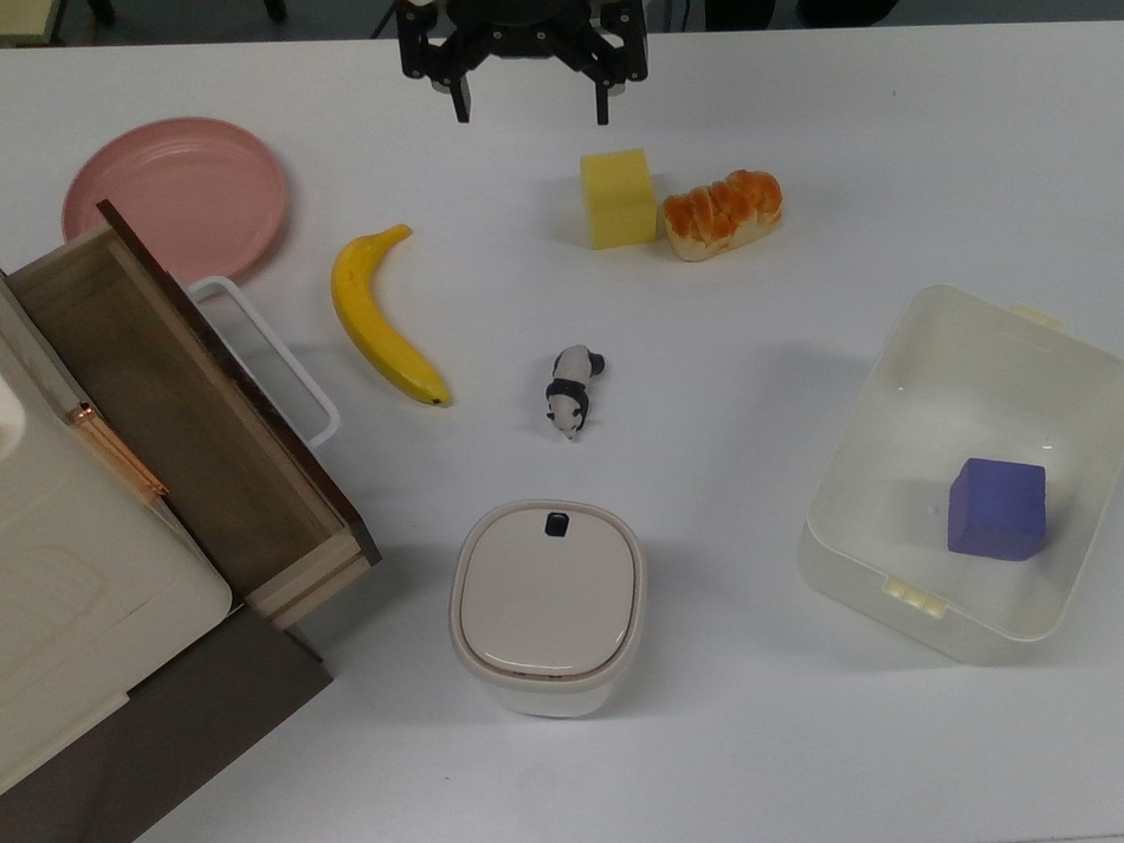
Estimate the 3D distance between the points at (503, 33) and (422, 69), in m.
0.068
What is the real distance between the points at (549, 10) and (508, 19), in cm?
2.4
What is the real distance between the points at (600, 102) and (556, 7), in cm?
10.0
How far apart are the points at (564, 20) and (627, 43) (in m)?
0.040
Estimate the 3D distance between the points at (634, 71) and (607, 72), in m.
0.017
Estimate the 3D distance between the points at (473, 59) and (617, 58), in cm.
8.9
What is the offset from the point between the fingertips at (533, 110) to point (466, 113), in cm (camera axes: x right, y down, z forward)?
-4.3, 0.5, -1.1
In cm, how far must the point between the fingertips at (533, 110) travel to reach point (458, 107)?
5.0
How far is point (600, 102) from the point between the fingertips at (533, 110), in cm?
5.3
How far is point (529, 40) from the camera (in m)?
0.637
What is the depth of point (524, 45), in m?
0.640
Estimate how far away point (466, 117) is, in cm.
70.6
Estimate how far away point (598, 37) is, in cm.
66.2
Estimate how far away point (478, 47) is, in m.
0.635
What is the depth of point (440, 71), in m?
0.661
